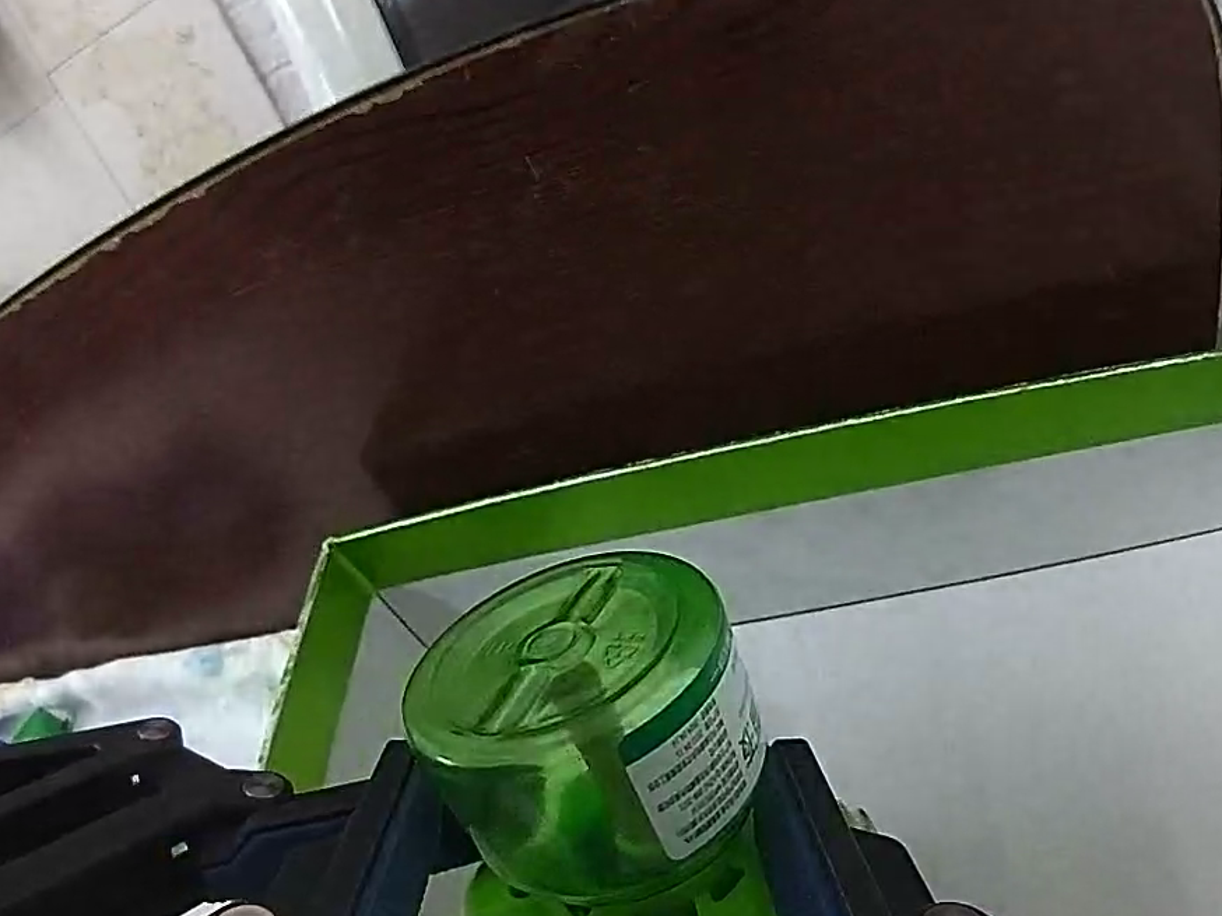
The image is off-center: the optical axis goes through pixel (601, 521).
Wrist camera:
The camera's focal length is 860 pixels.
Relative to the camera, where is the green bottle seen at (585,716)? Axes are x right, y down, z forward; units are centimeters.

(-0.2, 2.0, 9.8)

